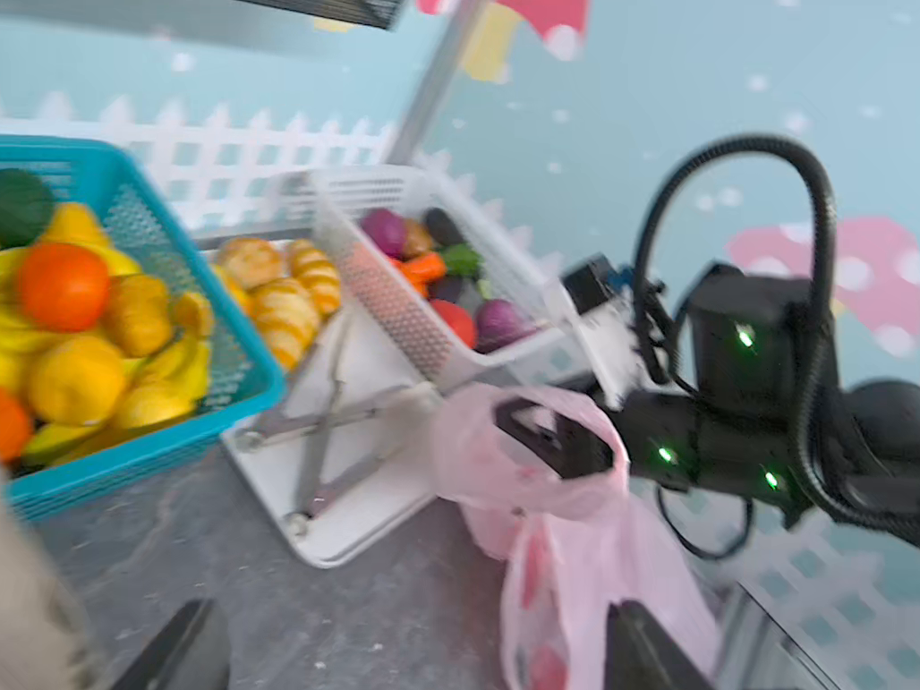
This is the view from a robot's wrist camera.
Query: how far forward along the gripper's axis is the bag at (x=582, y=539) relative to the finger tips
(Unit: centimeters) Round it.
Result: ~24cm
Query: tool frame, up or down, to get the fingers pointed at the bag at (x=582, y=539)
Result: Down
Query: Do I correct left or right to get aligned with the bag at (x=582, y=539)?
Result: Right
